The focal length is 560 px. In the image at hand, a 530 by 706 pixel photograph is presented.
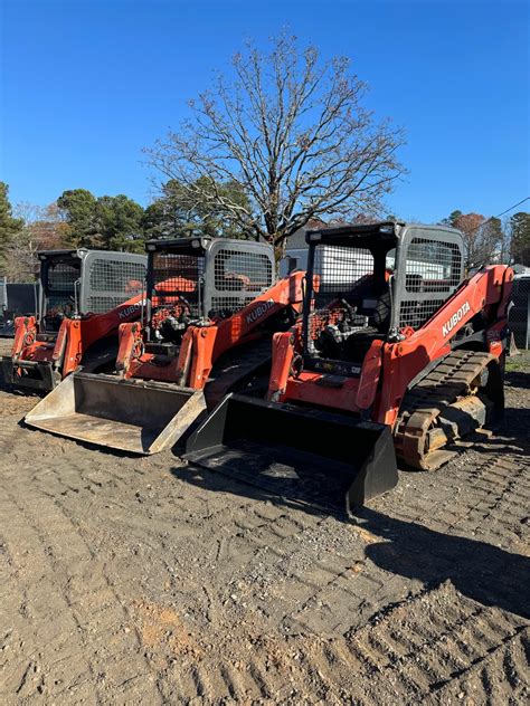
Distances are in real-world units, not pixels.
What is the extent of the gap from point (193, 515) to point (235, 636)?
4.90 ft

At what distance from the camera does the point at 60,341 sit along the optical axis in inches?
329

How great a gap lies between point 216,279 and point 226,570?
4.82 metres

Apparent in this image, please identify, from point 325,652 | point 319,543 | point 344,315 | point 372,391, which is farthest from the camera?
point 344,315

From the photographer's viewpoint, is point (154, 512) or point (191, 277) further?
point (191, 277)

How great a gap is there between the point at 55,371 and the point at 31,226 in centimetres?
4297

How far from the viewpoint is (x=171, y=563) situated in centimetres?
343

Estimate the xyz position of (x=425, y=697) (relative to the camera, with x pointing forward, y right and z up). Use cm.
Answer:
(230, 66, -142)

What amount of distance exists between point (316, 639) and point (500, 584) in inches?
47.4

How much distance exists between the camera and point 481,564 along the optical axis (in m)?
3.41

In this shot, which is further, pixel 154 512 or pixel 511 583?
pixel 154 512

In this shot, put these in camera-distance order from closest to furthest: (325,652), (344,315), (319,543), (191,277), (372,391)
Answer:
(325,652), (319,543), (372,391), (344,315), (191,277)

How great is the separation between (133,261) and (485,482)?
6.86 m

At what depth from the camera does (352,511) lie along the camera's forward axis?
13.6 ft

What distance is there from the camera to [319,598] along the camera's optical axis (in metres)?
3.06

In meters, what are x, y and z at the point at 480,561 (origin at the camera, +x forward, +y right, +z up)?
(3.45, 1.33, -1.29)

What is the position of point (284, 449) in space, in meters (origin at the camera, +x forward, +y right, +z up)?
(5.37, 0.19, -0.93)

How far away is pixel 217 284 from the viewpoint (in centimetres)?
757

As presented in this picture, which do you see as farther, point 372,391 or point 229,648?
point 372,391

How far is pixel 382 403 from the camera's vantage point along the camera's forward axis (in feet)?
16.3

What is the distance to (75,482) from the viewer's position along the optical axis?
4.91 meters

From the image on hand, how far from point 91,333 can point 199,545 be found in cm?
570

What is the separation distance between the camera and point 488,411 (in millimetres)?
6523
